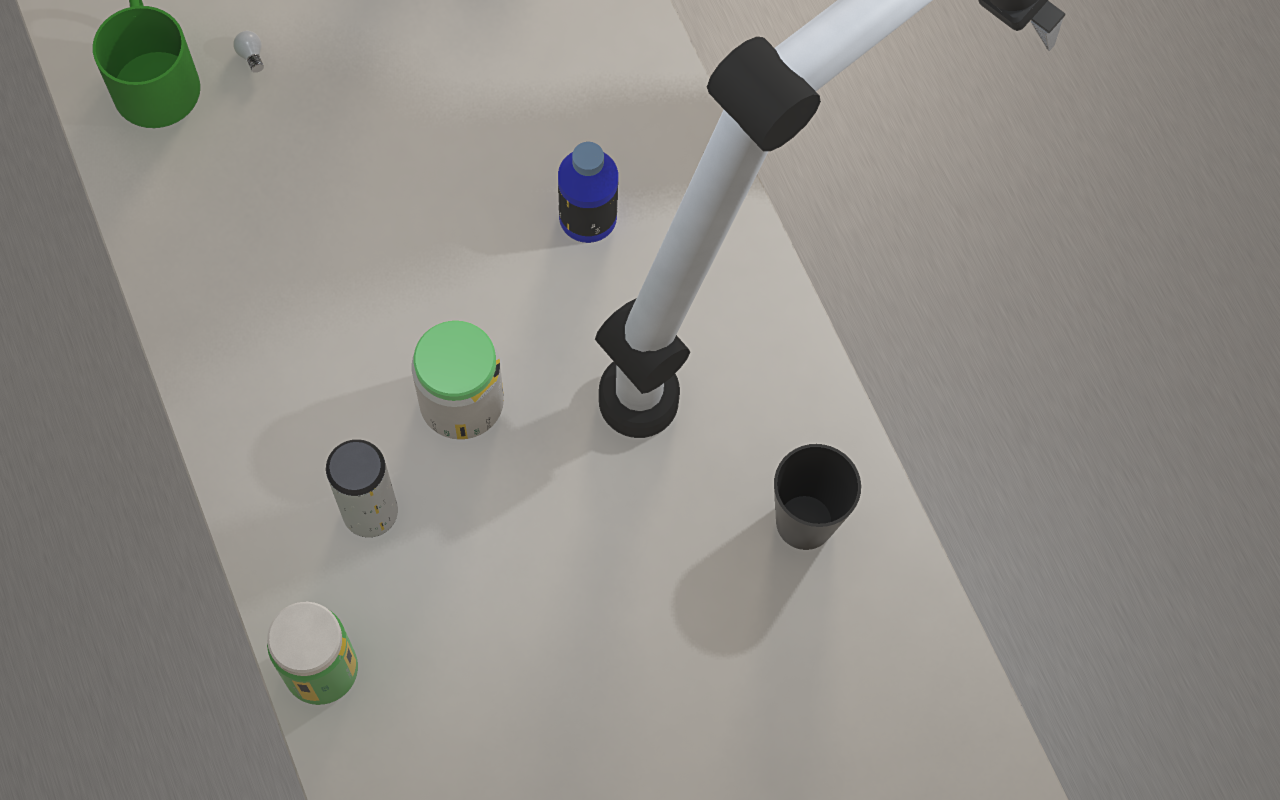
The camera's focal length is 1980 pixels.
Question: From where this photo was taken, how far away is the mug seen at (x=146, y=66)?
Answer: Approx. 2.04 m.

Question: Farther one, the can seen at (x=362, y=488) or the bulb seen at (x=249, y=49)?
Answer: The bulb.

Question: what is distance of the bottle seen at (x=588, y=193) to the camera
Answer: Approx. 1.90 m.

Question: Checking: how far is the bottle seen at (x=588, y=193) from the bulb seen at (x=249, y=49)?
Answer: Approx. 0.41 m.

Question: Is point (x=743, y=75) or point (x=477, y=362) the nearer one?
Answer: Point (x=743, y=75).

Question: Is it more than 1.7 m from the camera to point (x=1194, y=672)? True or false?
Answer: True.

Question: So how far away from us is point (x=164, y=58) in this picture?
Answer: Approx. 2.05 m.

